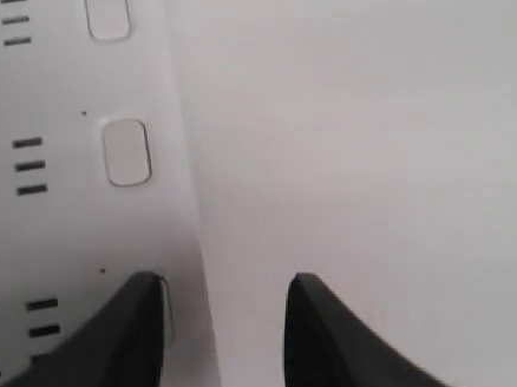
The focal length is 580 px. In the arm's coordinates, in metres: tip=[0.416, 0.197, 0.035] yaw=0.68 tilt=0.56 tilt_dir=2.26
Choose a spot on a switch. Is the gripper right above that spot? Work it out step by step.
Switch: at (106, 5)
Going straight down, the gripper lands at: (220, 336)
Error right in the picture: about -0.035 m
Error up in the picture: about 0.091 m
Picture right, in the arm's axes = (cos(yaw), sin(yaw)) = (cos(0.68), sin(0.68)) = (0.778, 0.629)
Picture up, in the arm's axes = (-sin(yaw), cos(yaw)) = (-0.629, 0.778)
Move = error right * picture right + error up * picture up = -0.035 * (0.778, 0.629) + 0.091 * (-0.629, 0.778) = (-0.084, 0.049) m
Goal = tip + move = (0.416, 0.197) + (-0.084, 0.049) = (0.332, 0.246) m
Distance to move = sqrt((-0.084)^2 + 0.049^2) = 0.097 m
Lined up (within 0.02 m)? 0.097 >= 0.02, so no
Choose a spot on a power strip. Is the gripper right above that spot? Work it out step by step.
Power strip: at (51, 188)
Going straight down, the gripper lands at: (220, 336)
Error right in the picture: about -0.046 m
Error up in the picture: about 0.037 m
Picture right, in the arm's axes = (cos(yaw), sin(yaw)) = (cos(0.68), sin(0.68)) = (0.778, 0.629)
Picture up, in the arm's axes = (-sin(yaw), cos(yaw)) = (-0.629, 0.778)
Move = error right * picture right + error up * picture up = -0.046 * (0.778, 0.629) + 0.037 * (-0.629, 0.778) = (-0.059, 0.000) m
Goal = tip + move = (0.416, 0.197) + (-0.059, 0.000) = (0.357, 0.197) m
Distance to move = sqrt((-0.059)^2 + 0.000^2) = 0.059 m
Lined up (within 0.02 m)? 0.059 >= 0.02, so no
